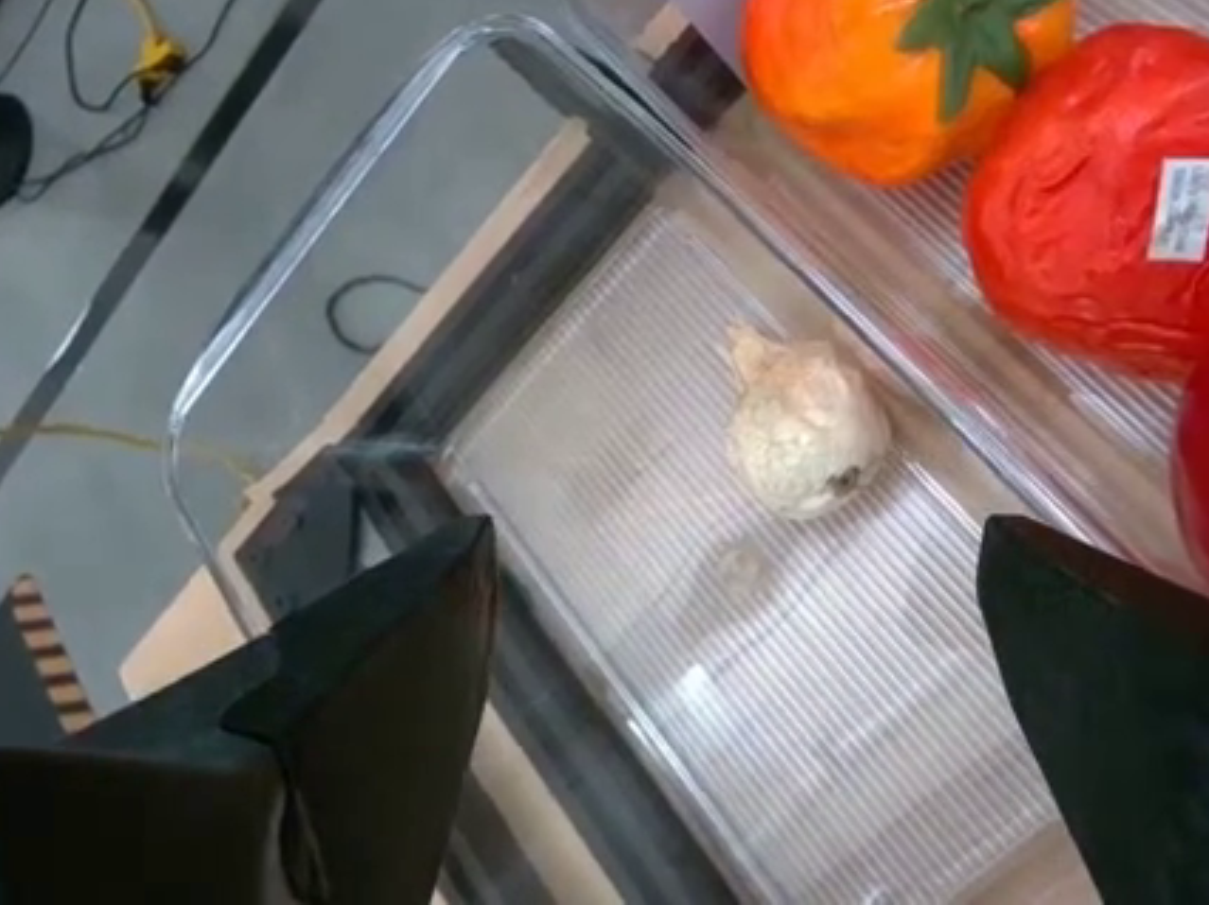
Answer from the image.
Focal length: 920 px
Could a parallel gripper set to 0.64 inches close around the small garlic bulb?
No
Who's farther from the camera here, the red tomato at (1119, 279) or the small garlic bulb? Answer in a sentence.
My answer is the small garlic bulb.
